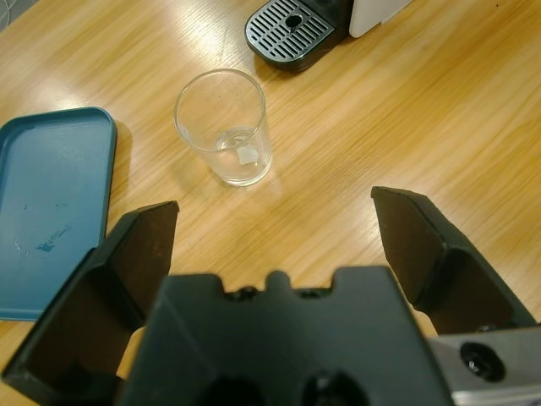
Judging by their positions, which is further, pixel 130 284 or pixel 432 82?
pixel 432 82

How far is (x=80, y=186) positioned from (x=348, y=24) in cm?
34.7

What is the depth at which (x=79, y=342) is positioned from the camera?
0.064 m

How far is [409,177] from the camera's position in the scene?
250 mm

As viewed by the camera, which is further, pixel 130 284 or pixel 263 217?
pixel 263 217

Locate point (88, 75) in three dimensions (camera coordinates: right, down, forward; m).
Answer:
(-0.243, -0.186, 0.320)

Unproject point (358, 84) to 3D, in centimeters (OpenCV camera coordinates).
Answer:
(9.1, -14.9, 27.7)

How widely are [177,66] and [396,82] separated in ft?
0.844

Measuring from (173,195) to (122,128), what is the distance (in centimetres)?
11.2

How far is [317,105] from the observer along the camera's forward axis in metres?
0.277

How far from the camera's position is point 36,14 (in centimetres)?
35.9

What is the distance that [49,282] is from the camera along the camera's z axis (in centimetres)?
26.4

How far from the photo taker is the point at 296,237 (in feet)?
0.819

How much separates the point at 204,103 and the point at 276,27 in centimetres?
13.4

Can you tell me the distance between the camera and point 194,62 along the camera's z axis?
306mm

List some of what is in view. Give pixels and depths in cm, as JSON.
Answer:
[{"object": "tray", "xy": [50, 194], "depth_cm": 28.6}, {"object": "tumbler", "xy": [224, 127], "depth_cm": 26.5}, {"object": "drip grate", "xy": [290, 30], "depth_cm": 27.0}]

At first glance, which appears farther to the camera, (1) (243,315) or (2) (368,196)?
(2) (368,196)

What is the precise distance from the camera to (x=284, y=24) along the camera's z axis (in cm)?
27.2
